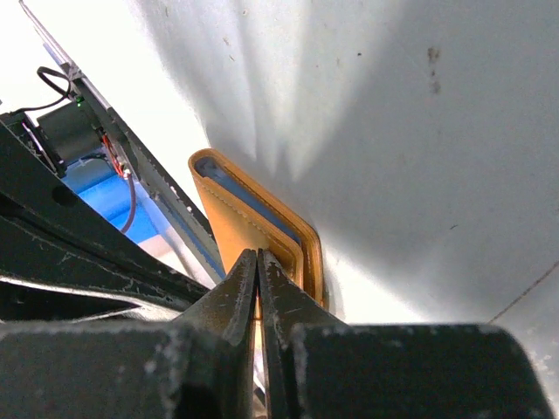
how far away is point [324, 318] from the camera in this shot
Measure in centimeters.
Depth: 8.1 cm.
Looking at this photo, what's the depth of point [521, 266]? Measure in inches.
2.7 in or so.
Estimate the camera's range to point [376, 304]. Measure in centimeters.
Its depth is about 12.2 cm.
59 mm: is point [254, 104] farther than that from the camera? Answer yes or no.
Yes.
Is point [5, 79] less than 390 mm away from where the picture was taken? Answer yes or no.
No.
